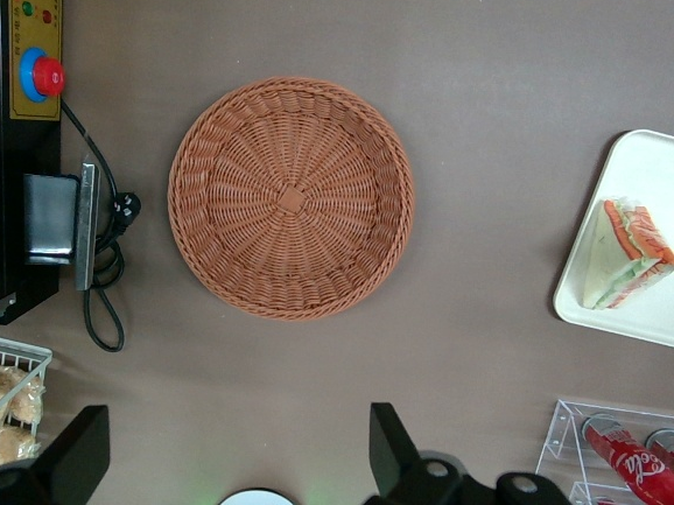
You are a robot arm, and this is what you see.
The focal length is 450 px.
> I need the woven basket at (292, 198) at the sandwich. Do I move it left or right in the picture?
(A) left
(B) right
B
> In terms of width, is the woven basket at (292, 198) smaller than 0.6 m?
(A) No
(B) Yes
B
